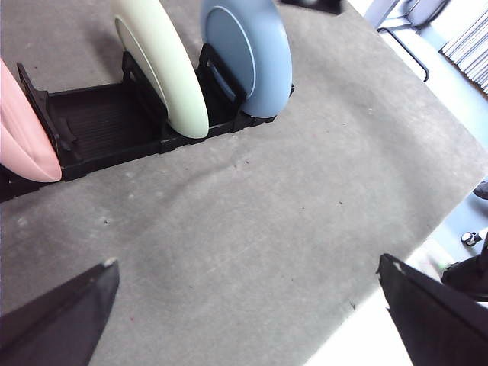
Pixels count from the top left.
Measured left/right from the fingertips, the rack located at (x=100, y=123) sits 194 mm left.
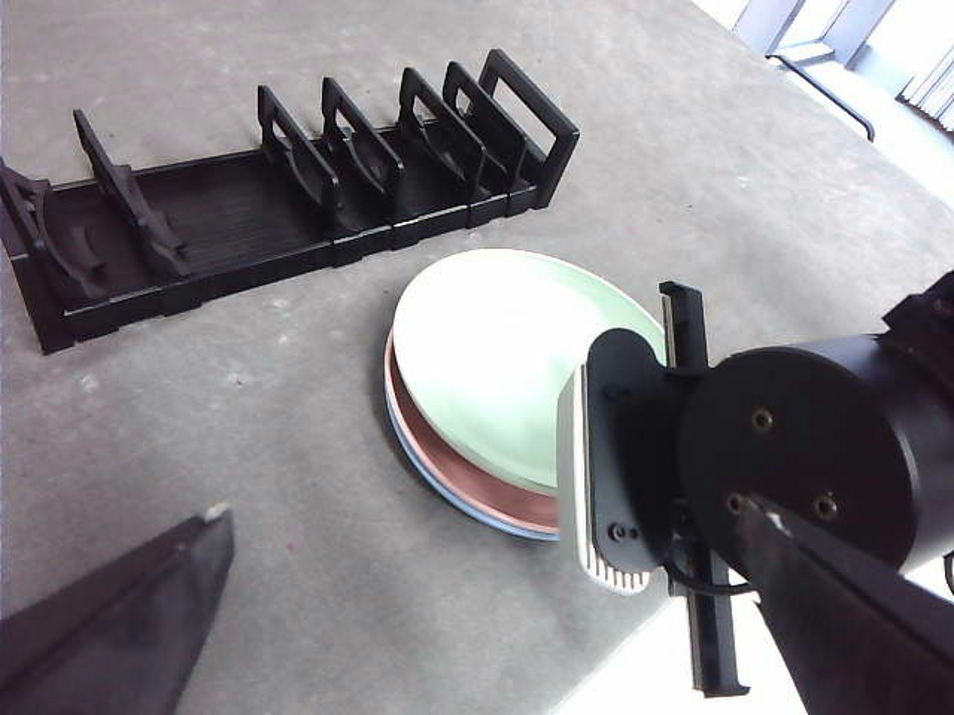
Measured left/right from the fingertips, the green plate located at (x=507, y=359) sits 12 mm right.
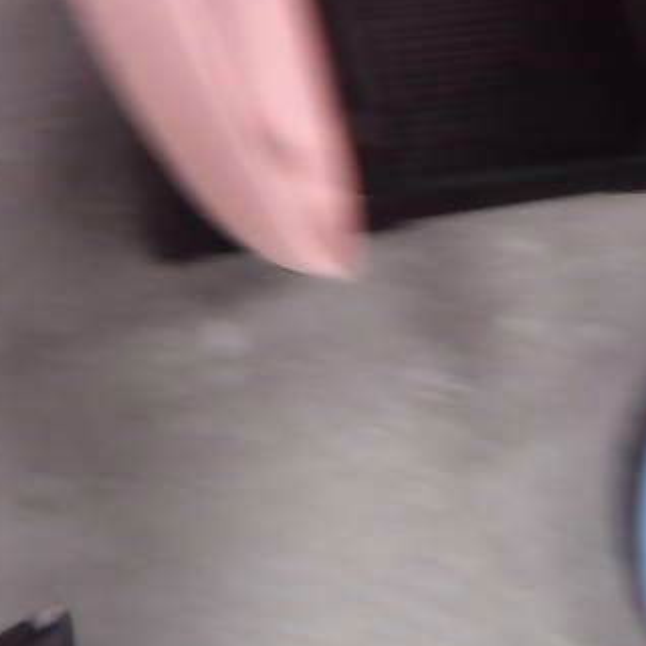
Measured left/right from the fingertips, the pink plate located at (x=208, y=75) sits 45 mm left.
